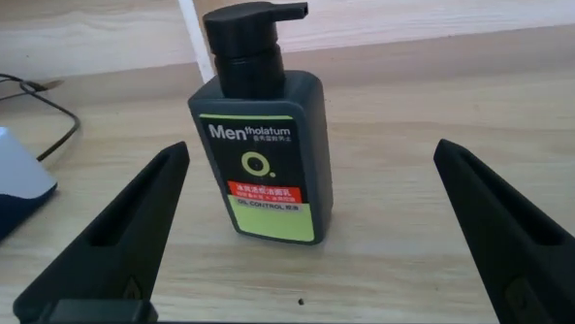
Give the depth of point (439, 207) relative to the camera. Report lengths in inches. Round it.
8 inches
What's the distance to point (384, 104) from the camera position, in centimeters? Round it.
32 centimeters
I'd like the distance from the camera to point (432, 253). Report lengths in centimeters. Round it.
18 centimeters
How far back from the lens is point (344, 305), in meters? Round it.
0.17 meters
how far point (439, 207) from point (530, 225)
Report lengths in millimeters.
135 millimeters
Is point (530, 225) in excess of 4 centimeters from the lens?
yes
